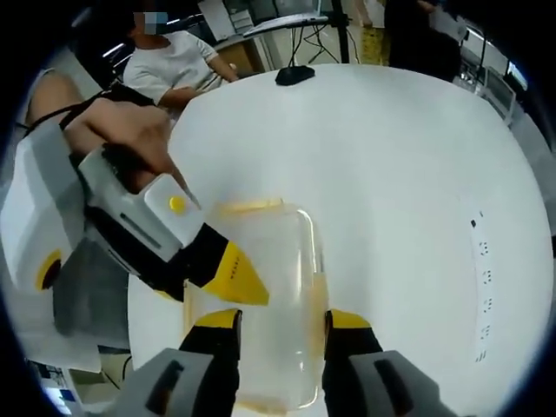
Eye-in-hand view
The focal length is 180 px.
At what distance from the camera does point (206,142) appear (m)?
0.325 m

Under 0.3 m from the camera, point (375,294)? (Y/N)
Y

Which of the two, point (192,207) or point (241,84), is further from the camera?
point (241,84)

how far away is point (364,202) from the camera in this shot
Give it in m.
0.206 m

